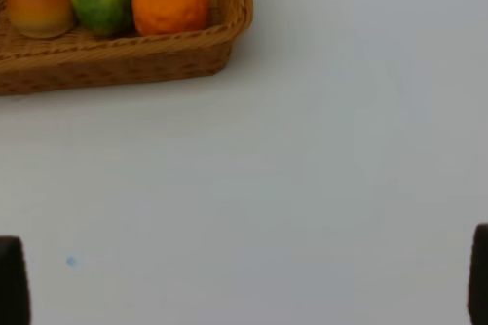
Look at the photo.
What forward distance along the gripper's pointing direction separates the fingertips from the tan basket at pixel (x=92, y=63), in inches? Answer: About 15.0in.
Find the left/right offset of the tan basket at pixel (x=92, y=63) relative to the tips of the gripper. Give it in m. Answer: Something like 0.119m left.
